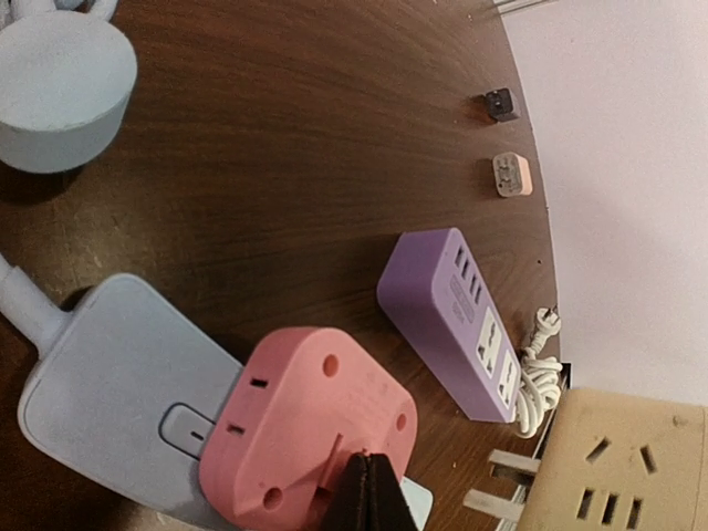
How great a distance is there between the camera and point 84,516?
0.07 m

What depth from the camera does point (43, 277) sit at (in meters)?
0.07

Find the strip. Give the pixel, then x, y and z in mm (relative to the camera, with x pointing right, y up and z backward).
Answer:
(112,386), at (-53, -23, -64)

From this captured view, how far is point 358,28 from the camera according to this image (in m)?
0.18

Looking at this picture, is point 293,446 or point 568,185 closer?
point 293,446

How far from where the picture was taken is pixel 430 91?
247mm

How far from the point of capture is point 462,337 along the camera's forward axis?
0.18 metres

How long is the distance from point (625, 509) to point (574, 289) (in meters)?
0.62

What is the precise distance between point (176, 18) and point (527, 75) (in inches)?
25.66

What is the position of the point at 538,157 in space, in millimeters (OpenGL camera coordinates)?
(286, 194, -544)

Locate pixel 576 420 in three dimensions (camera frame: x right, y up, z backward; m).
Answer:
(0.056, -0.038, -0.081)

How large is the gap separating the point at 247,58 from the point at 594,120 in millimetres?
619

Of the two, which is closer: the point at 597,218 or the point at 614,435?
the point at 614,435

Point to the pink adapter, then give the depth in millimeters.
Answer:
[310, 431], 83 millimeters

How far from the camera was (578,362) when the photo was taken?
0.61m

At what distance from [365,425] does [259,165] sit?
97mm

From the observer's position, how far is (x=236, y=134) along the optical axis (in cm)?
12.3

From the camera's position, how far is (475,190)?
29.4 centimetres

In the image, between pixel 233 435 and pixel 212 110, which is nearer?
pixel 233 435
